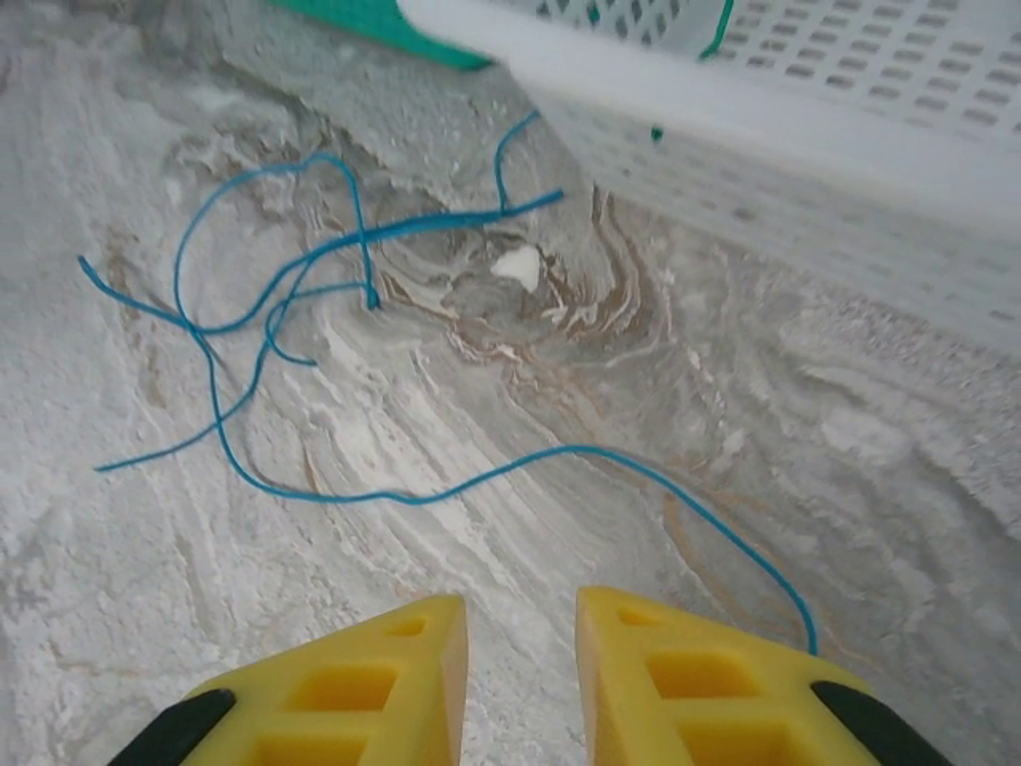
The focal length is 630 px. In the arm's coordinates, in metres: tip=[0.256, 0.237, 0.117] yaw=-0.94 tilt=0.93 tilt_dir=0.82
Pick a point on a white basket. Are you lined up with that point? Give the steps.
White basket: at (846, 142)
Where the gripper would land, going straight down: (608, 653)
Error right in the picture ≈ 0.063 m
Error up in the picture ≈ 0.076 m
Picture right, in the arm's axes = (cos(yaw), sin(yaw)) = (cos(-0.94), sin(-0.94)) = (0.590, -0.808)
Picture up, in the arm's axes = (-sin(yaw), cos(yaw)) = (0.808, 0.590)
Move = error right × picture right + error up × picture up = 0.063 × (0.590, -0.808) + 0.076 × (0.808, 0.590) = (0.099, -0.006) m
Target = tip + move = (0.256, 0.237) + (0.099, -0.006) = (0.355, 0.231) m
Length of the move = √(0.099² + (-0.006)²) = 0.099 m
Lined up (within 0.02 m)? 0.099 ≥ 0.02, so no
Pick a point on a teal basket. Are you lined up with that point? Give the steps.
Teal basket: at (377, 24)
Where the gripper would land, going straight down: (608, 653)
Error right in the picture ≈ -0.082 m
Error up in the picture ≈ 0.275 m
Picture right, in the arm's axes = (cos(yaw), sin(yaw)) = (cos(-0.94), sin(-0.94)) = (0.590, -0.808)
Picture up, in the arm's axes = (-sin(yaw), cos(yaw)) = (0.808, 0.590)
Move = error right × picture right + error up × picture up = -0.082 × (0.590, -0.808) + 0.275 × (0.808, 0.590) = (0.174, 0.229) m
Target = tip + move = (0.256, 0.237) + (0.174, 0.229) = (0.430, 0.466) m
Length of the move = √(0.174² + 0.229²) = 0.288 m
Lined up (within 0.02 m)? 0.288 ≥ 0.02, so no
